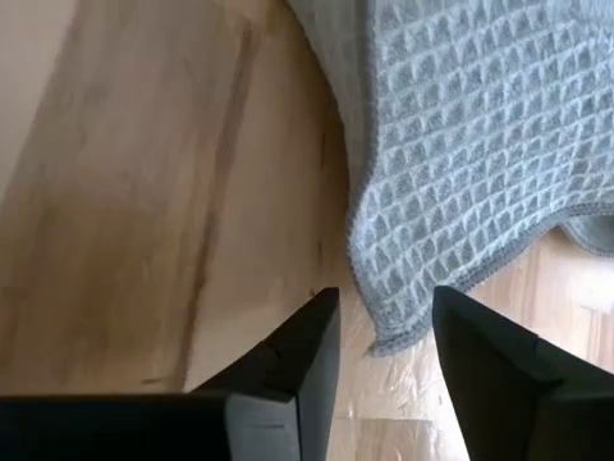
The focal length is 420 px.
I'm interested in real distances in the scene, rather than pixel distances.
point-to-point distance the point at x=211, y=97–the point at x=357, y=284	62 millimeters.
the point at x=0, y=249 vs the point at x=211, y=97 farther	The point at x=211, y=97.
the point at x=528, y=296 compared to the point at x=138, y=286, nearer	The point at x=138, y=286.
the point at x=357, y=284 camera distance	112 millimeters.
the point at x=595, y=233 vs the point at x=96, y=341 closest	The point at x=96, y=341.
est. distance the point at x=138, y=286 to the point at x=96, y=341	14 millimeters.
